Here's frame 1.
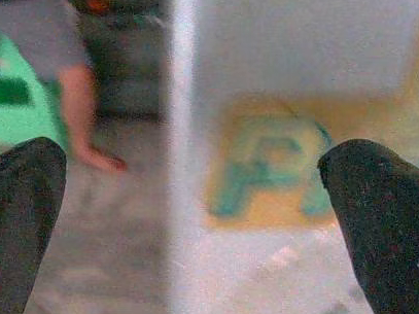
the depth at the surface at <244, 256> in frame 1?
16.6 cm

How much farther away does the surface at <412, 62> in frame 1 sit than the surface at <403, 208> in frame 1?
5.2 cm

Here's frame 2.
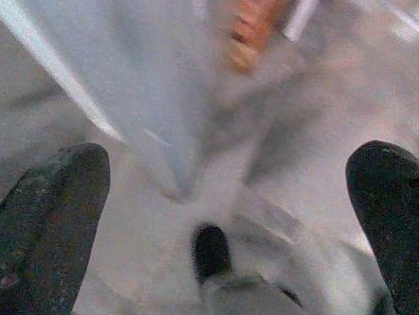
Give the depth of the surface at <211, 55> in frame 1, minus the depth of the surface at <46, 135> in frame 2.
-59.7 cm

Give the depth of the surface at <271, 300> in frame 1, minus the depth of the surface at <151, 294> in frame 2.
-48.5 cm

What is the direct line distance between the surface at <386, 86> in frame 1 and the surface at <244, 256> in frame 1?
8.0 cm

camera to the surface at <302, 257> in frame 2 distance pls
68.2 cm

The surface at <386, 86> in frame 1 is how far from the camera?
13.2 cm

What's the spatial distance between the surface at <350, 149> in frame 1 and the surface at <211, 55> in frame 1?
4.9 cm

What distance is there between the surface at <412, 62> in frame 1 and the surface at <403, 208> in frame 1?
6.9 cm

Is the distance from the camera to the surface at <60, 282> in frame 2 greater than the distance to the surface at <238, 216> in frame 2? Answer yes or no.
no

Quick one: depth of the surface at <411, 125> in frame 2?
72.6 cm

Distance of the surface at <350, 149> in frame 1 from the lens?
9.9 cm

